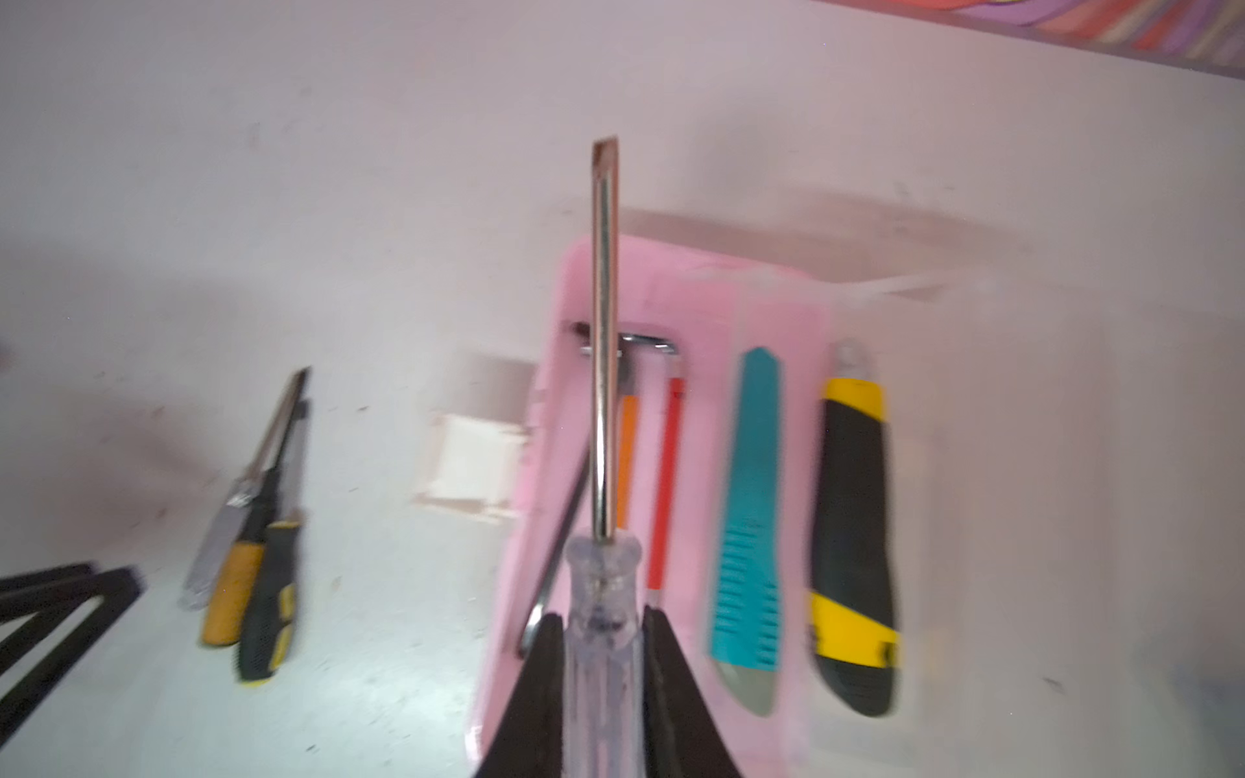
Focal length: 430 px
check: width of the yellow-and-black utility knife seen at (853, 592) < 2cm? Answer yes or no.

no

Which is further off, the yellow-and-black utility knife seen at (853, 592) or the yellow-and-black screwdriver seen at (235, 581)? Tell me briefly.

The yellow-and-black screwdriver is the farther one.

